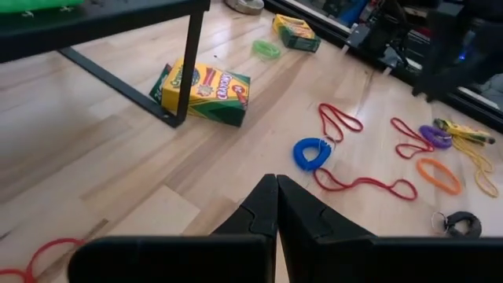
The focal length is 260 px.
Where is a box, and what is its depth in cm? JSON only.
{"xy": [299, 38], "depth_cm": 50.2}
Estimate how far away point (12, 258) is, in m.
0.161
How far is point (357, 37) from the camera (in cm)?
60.2
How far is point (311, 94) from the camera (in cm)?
41.0
